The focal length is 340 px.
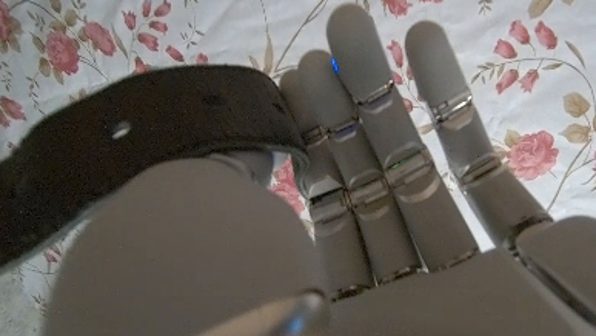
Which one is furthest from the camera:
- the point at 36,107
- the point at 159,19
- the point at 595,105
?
the point at 36,107

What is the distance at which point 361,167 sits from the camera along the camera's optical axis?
0.112m

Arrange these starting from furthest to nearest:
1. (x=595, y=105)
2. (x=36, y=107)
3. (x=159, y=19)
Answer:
(x=36, y=107)
(x=159, y=19)
(x=595, y=105)

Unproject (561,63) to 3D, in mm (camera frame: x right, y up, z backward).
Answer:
(250, 92, -291)

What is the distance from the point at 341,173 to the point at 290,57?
1.000 feet

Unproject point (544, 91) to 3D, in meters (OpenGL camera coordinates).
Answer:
(0.242, 0.070, -0.302)

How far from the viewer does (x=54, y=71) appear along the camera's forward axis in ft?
1.746

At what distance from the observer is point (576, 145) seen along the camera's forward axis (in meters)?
0.302

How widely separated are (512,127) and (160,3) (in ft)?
1.350

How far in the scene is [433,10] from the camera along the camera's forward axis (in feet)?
1.063

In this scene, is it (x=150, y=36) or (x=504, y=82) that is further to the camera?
(x=150, y=36)

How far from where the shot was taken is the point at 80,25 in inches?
19.32

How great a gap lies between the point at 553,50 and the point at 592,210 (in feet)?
0.527

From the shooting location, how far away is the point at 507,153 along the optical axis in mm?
331

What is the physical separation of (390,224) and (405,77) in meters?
0.282

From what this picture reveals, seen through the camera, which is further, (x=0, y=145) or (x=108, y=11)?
(x=0, y=145)

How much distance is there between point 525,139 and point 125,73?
0.488 meters

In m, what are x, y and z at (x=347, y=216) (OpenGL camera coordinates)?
(0.017, -0.015, -0.114)

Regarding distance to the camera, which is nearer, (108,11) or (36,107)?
(108,11)

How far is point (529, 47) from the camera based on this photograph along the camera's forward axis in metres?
0.298

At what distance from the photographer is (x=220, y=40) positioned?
42.4 centimetres

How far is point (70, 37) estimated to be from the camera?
1.644ft

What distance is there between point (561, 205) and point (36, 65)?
2.233 ft
